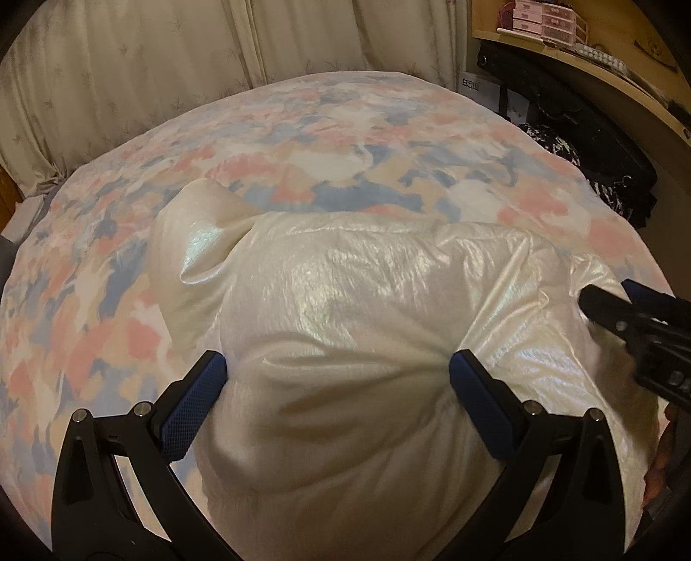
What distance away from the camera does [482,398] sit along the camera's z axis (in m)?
0.084

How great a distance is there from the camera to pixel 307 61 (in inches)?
35.90

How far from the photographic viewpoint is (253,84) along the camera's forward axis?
0.934 m

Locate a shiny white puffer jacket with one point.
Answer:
(367, 294)

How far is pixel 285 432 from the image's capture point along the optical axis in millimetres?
102

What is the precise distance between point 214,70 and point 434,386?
1340 millimetres

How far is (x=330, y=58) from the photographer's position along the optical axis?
0.916m

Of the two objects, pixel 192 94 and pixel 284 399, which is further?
pixel 192 94

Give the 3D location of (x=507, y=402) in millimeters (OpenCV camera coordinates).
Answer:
(59, 46, 73)

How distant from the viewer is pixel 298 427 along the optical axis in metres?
0.103

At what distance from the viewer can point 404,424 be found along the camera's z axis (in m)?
0.108

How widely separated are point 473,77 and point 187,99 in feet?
4.421

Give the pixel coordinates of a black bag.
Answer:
(605, 143)

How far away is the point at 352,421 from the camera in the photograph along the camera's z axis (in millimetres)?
106

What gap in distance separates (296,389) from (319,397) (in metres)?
0.011

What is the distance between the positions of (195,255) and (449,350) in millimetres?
154

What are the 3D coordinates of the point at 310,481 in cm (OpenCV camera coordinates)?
(-1.4, 9.5, 9.2)

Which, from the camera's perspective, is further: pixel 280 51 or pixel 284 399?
pixel 280 51
